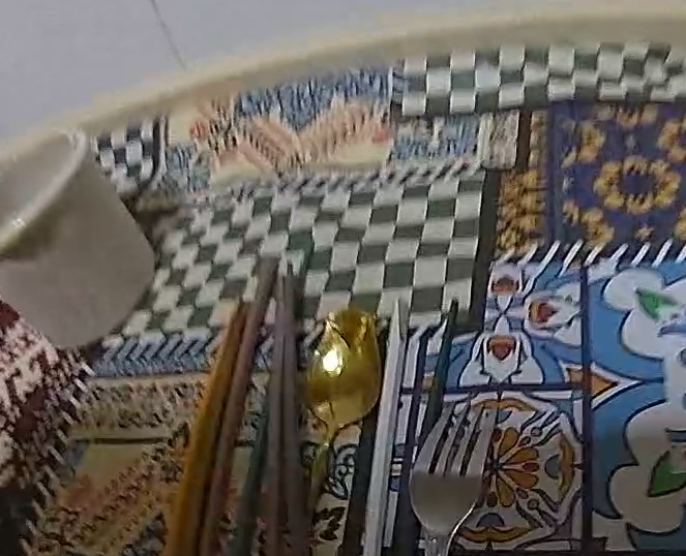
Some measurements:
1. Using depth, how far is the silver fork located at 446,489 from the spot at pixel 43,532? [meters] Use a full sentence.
Measured in 3D, the distance from the silver fork located at 446,489 to the spot at pixel 43,532 is 0.200 meters.
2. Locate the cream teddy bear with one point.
I can't see the cream teddy bear here.
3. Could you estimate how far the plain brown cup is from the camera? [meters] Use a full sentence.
I don't see any plain brown cup in this image.
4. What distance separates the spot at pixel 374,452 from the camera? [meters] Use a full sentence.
Looking through the camera, the spot at pixel 374,452 is about 0.238 meters away.
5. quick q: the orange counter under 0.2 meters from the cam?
I don't see any orange counter in this image.
